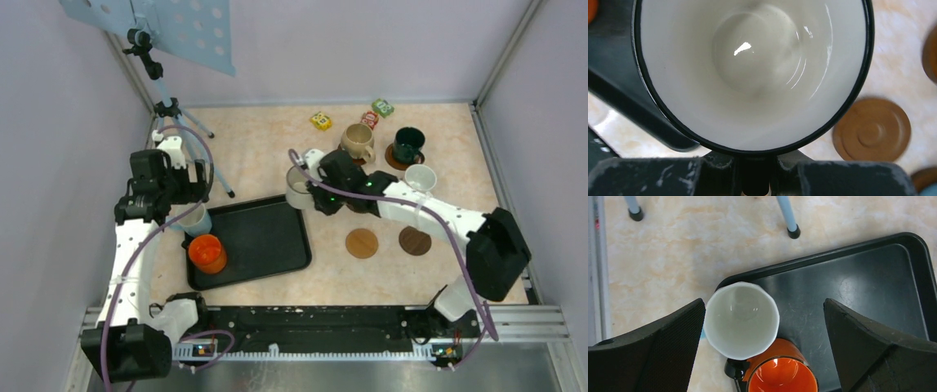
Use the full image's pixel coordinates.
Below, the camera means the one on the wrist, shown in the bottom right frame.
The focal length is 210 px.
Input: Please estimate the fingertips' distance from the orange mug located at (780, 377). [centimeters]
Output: 22.8
